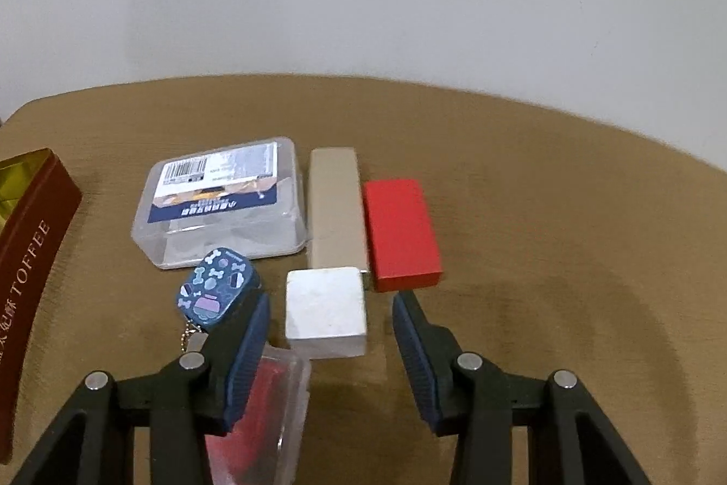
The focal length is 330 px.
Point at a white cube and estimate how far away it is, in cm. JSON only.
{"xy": [324, 325], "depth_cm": 11.2}
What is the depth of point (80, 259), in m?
0.174
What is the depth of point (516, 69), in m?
0.233
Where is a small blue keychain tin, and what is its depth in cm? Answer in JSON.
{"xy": [225, 274], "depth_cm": 13.8}
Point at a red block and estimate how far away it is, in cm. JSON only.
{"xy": [403, 249], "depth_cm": 14.6}
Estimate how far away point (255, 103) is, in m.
0.266
